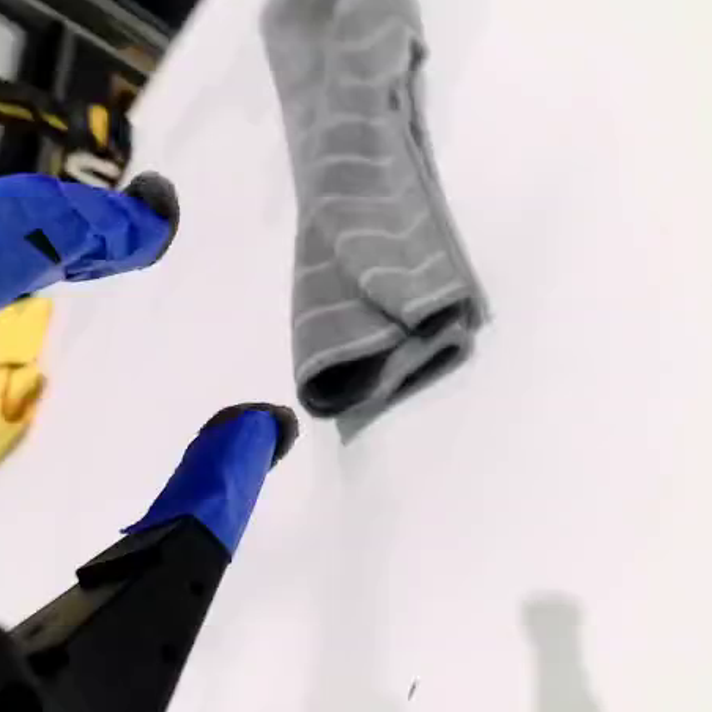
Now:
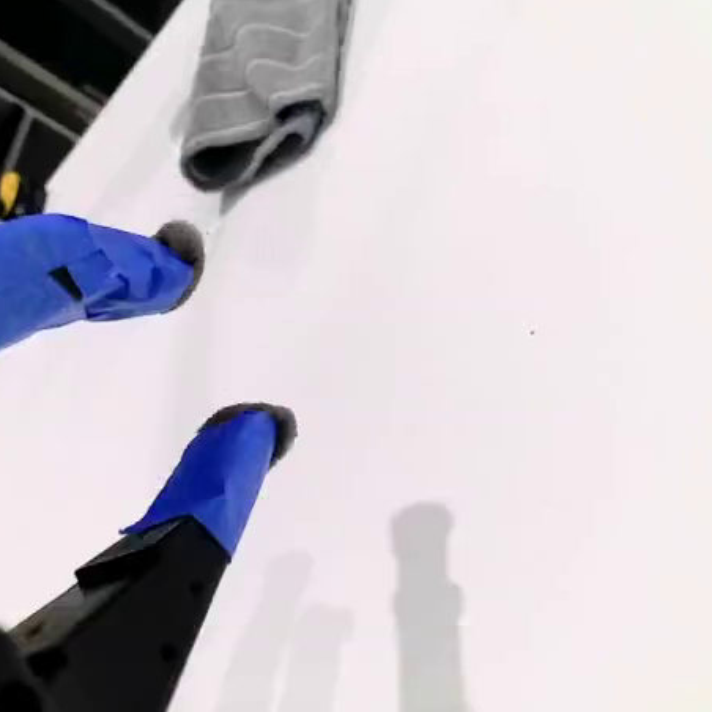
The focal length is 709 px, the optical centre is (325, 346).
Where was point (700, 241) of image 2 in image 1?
out of view
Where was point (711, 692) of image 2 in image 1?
out of view
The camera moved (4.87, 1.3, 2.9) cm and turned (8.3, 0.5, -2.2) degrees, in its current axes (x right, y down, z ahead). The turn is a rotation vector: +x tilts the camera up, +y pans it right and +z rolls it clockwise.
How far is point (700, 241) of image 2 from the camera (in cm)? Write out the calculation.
Same point in image 1: out of view, so can't triangulate
Depth ~ 16.2 cm
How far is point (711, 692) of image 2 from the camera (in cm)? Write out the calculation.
Same point in image 1: out of view, so can't triangulate
Depth ~ 12.2 cm
